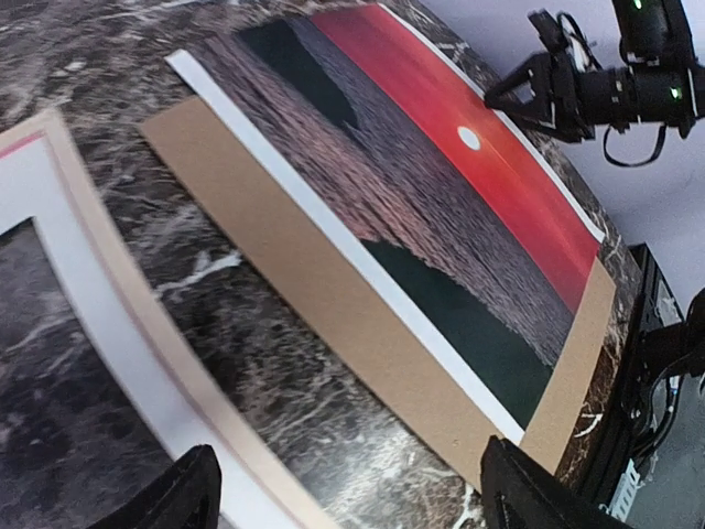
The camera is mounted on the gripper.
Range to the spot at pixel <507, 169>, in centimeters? 35.1 cm
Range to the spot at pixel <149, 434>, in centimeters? 16.2 cm
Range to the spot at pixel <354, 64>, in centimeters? 31.6 cm
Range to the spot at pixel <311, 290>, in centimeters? 22.2 cm
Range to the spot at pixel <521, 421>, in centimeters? 25.0 cm
